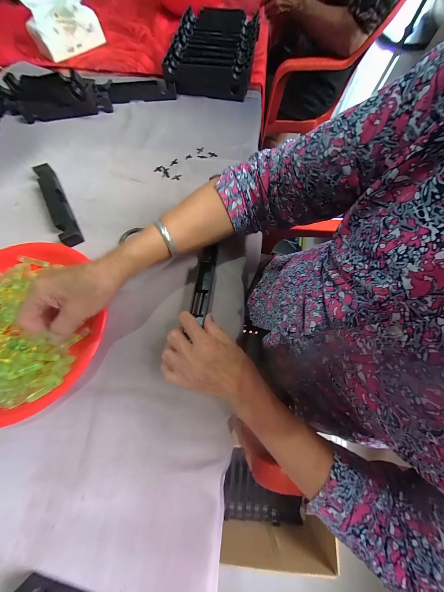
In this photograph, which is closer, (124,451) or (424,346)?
(424,346)

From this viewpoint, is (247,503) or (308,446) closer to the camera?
(308,446)

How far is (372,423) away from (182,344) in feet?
0.704

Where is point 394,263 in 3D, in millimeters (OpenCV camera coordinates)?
(152, -29, 179)

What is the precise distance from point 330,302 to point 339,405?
14.1cm

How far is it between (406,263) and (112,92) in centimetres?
68.6

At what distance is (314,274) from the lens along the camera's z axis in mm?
290

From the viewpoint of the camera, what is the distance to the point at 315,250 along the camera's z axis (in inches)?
14.46

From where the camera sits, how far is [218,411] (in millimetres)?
272

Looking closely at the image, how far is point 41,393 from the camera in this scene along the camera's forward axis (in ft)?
0.840

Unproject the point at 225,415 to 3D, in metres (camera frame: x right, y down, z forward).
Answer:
(0.004, 0.160, 0.272)

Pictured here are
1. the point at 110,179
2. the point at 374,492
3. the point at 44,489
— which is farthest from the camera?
the point at 110,179

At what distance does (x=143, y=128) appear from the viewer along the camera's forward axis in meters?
0.477

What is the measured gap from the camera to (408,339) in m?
0.163

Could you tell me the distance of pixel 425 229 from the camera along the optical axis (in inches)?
6.41

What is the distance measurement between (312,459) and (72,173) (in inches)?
24.70

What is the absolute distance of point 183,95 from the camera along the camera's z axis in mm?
500

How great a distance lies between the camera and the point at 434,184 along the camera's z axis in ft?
0.510

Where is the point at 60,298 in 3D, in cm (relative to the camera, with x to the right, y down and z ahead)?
(-17.4, 0.2, 21.9)

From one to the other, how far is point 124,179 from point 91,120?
0.212 meters

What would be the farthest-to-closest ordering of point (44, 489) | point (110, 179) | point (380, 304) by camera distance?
point (110, 179) → point (44, 489) → point (380, 304)

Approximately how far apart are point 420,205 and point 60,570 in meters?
0.500
